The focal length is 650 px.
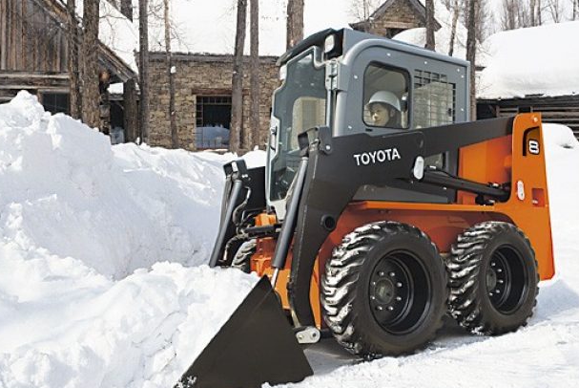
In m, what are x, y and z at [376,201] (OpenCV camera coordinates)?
(0.66, 0.05, 4.95)

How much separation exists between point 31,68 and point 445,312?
16920 millimetres

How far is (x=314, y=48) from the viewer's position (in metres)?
5.26

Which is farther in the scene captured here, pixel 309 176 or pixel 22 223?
pixel 22 223

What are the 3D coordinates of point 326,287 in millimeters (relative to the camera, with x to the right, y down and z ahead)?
(251, 627, 4379)

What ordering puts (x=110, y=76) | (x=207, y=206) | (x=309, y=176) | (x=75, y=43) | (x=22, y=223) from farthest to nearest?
1. (x=110, y=76)
2. (x=75, y=43)
3. (x=207, y=206)
4. (x=22, y=223)
5. (x=309, y=176)

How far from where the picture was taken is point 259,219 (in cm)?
559

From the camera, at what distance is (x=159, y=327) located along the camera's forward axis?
3.86m

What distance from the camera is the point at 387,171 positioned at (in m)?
4.82

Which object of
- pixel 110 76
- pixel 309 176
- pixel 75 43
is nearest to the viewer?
pixel 309 176

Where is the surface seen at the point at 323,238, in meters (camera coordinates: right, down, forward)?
(0.23, 0.30, 4.45)

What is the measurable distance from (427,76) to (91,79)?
8.72 meters

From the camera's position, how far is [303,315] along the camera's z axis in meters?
4.38

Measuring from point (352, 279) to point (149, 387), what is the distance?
1.51m

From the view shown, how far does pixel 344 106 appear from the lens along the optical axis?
191 inches

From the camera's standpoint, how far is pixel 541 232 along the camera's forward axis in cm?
611

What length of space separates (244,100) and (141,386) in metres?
22.1

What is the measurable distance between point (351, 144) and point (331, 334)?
52.1 inches

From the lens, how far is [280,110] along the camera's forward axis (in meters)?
5.71

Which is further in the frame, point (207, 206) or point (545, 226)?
point (207, 206)

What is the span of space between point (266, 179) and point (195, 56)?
1967 centimetres

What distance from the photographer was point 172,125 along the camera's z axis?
917 inches

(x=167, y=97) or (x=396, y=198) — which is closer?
(x=396, y=198)
